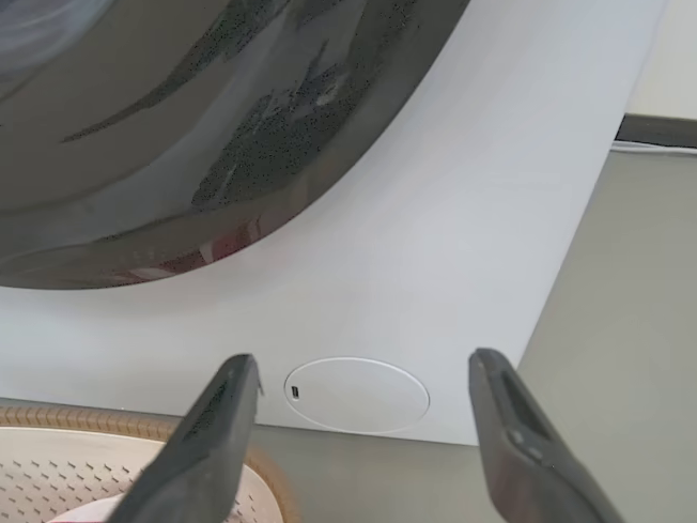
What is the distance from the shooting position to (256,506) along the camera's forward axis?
306 millimetres

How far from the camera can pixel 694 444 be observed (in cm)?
45.1

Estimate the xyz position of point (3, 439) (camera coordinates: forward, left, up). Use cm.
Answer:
(32.3, 21.8, -11.2)

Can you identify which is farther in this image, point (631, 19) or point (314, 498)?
point (314, 498)

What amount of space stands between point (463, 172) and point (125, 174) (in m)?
0.15

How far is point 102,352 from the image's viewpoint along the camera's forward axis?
0.39m

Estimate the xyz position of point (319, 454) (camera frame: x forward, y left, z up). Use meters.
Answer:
(0.454, 0.026, -0.171)

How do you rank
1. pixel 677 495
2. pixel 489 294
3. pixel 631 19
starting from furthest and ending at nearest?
pixel 677 495 > pixel 489 294 > pixel 631 19

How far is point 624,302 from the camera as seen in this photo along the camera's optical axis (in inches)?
22.76

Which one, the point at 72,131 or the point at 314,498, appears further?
the point at 314,498

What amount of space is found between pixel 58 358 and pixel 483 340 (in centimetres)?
31.3

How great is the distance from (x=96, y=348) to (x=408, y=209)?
26.3cm

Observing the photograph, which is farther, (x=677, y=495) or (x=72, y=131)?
(x=677, y=495)

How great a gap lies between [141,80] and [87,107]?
2.8cm

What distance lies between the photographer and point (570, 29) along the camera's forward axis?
201 mm

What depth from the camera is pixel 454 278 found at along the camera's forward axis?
29.9cm

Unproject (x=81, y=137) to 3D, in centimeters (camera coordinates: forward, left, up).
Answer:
(23.3, 11.4, 5.3)

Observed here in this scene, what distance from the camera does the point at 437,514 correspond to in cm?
41.4

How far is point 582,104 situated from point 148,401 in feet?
1.25

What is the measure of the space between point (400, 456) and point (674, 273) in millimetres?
402

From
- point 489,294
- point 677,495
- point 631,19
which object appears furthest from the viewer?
point 677,495

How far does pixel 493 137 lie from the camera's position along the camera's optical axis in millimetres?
235

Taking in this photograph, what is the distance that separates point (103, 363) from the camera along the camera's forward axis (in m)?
0.40
